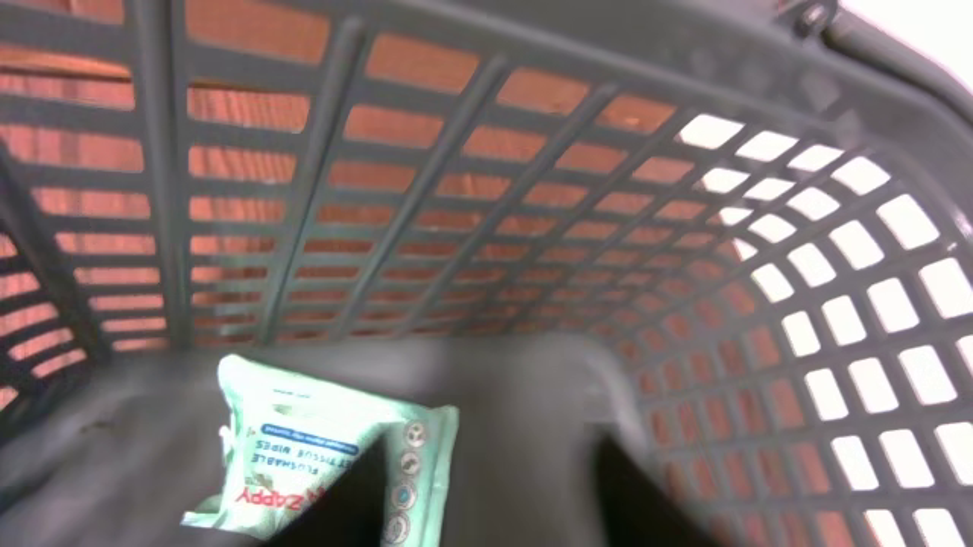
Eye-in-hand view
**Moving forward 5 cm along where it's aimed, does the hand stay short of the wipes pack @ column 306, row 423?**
yep

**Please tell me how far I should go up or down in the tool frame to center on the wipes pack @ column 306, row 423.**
down 9.8 cm

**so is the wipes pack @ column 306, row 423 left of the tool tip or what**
yep

